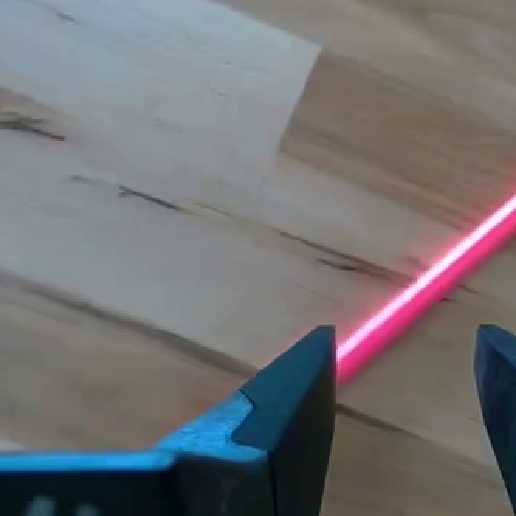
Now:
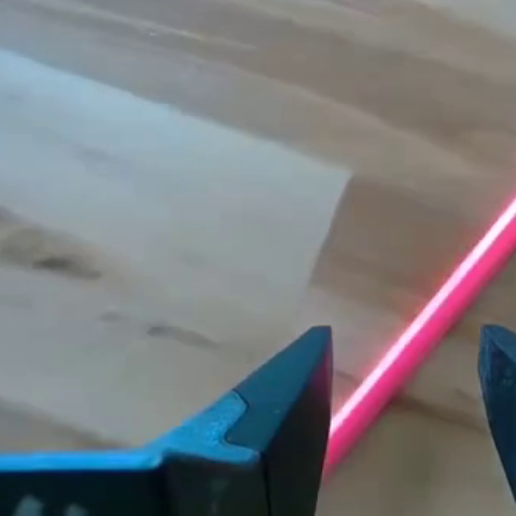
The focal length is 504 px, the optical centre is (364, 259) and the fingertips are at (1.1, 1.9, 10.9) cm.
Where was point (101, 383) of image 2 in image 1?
[65, 243]
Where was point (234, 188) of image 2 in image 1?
[202, 57]
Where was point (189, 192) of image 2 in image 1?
[156, 60]
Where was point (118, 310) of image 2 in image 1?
[82, 173]
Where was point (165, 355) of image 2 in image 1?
[129, 218]
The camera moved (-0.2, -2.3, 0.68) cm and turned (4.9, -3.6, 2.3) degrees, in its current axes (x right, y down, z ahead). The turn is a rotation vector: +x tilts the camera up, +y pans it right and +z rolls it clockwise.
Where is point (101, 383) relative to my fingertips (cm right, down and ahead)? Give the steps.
In image 1: (65, 243)
Lens distortion: small
Corrected for the turn = (65, 243) rotated by (-4.9, 3.6, -2.3) degrees = (106, 297)
Disparity in y = 297 − 383 = -86 px
Pixels from centre = 297 − 259 = 38 px
Depth = (focal length × move down − pixels from centre × move ahead) / disparity = (504 × (-2.3) − 38 × 0.68) / (-86) = (-1159.2 − 25.84) / (-86) = -1185.04 / (-86) = 13.8 cm
Right of the camera = (x − centre x) × depth / focal length = (101 − 364) × 13.8 / 504 = -7.2 cm
Down from the camera = (y − centre y) × depth / focal length = (383 − 259) × 13.8 / 504 = 3.4 cm
From the fingertips = (right, down, depth) − fingertips = (-7.2, 3.4, 13.8) − (1.1, 1.9, 10.9) = (-8.3, 1.5, 2.9) cm
Between the fingers? no
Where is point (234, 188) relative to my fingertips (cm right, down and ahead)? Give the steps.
In image 1: (202, 57)
Lens distortion: small
Corrected for the turn = (202, 57) rotated by (-4.9, 3.6, -2.3) degrees = (234, 114)
Disparity in y = 114 − 188 = -74 px
Pixels from centre = 114 − 259 = -145 px
Depth = (focal length × move down − pixels from centre × move ahead) / disparity = (504 × (-2.3) − (-145) × 0.68) / (-74) = (-1159.2 − (-98.6)) / (-74) = -1060.6 / (-74) = 14.3 cm
Right of the camera = (x − centre x) × depth / focal length = (234 − 364) × 14.3 / 504 = -3.7 cm
Down from the camera = (y − centre y) × depth / focal length = (188 − 259) × 14.3 / 504 = -2.0 cm
From the fingertips = (right, down, depth) − fingertips = (-3.7, -2.0, 14.3) − (1.1, 1.9, 10.9) = (-4.8, -3.9, 3.4) cm
Between the fingers? no
